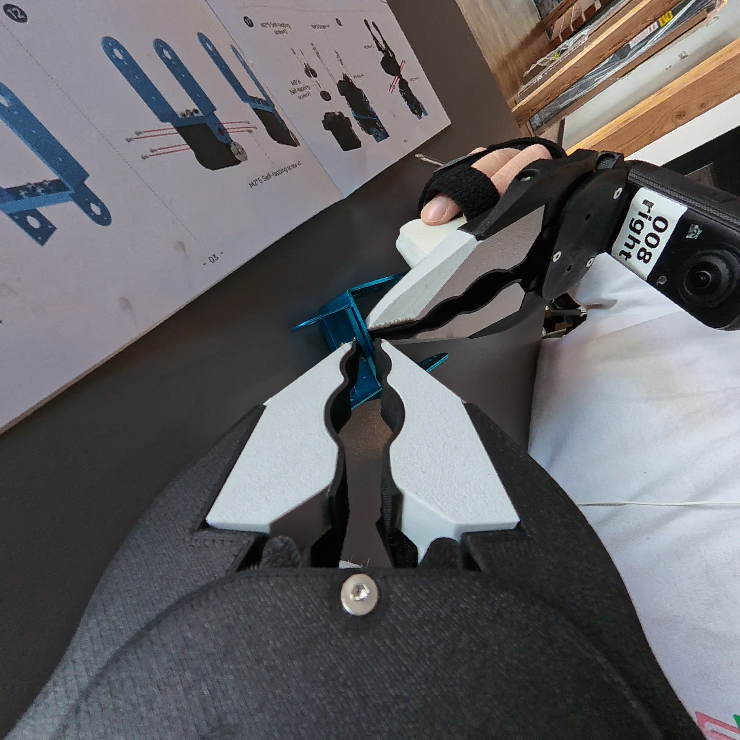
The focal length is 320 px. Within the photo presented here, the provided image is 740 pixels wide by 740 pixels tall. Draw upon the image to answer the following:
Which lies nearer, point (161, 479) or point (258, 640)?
point (258, 640)

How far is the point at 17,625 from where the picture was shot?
3.21 inches

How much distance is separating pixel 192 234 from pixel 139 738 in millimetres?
137

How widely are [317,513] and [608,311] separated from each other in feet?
1.097

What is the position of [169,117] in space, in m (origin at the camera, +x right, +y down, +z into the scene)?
(-0.078, -0.098, 0.125)

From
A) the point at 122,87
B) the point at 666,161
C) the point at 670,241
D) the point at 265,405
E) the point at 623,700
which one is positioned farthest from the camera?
the point at 666,161

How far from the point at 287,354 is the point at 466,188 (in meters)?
0.119

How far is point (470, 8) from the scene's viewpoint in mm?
3269

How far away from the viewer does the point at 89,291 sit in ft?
0.341

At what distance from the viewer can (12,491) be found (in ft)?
0.282

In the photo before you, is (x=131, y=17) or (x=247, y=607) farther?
(x=131, y=17)

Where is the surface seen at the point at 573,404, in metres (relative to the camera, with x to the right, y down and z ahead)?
(0.170, 0.029, 0.266)

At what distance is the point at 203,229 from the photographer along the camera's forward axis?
0.128 meters

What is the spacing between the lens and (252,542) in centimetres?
6.1

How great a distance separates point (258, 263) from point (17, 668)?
0.483 ft

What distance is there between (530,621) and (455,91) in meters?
0.449

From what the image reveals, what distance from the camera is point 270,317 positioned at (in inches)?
5.78

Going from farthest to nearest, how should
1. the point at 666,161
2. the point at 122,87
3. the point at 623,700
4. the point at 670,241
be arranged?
the point at 666,161, the point at 670,241, the point at 122,87, the point at 623,700

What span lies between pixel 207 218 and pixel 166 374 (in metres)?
0.065

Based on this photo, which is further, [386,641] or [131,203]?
[131,203]

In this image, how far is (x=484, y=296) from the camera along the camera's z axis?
17.6 centimetres

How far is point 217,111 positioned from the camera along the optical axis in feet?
0.451

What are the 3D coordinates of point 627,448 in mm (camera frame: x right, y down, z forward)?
(182, 56, 225)
